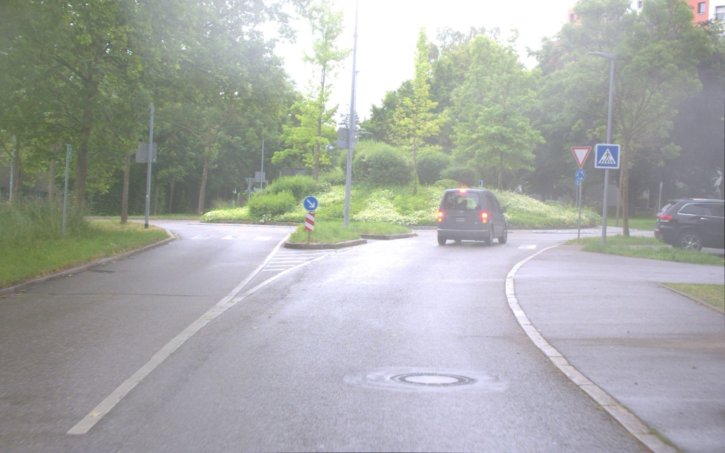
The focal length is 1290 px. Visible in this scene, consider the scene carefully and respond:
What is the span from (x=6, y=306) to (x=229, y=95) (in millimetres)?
22409

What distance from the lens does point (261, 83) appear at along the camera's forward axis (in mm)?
34779

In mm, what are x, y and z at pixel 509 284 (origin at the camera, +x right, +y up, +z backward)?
(2904, -1211, -25210)

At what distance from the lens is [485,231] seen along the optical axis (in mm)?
40738

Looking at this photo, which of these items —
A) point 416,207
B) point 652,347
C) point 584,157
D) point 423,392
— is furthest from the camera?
point 416,207

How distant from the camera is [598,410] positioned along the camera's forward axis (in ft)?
32.2

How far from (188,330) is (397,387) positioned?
4951mm

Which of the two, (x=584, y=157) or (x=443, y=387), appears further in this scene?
(x=584, y=157)

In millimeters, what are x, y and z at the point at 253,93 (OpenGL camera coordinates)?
(-2843, 3438, -34695)

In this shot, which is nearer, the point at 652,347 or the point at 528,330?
the point at 652,347

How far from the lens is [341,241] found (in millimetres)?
37297

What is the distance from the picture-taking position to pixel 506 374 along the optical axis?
11.8m

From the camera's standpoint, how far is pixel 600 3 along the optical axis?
4721cm

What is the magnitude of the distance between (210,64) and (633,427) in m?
27.6

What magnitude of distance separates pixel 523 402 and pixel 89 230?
26.3 metres

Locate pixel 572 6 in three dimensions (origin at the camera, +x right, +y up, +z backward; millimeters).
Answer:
(6490, 6554, -39605)

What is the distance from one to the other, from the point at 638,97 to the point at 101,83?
16.1 metres

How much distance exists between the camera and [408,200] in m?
59.1

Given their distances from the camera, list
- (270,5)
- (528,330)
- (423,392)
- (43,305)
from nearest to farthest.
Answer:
1. (423,392)
2. (528,330)
3. (43,305)
4. (270,5)

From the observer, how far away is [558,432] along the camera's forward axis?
8.84m

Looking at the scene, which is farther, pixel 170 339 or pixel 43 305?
pixel 43 305

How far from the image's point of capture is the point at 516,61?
6470cm

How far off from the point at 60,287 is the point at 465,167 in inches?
1837
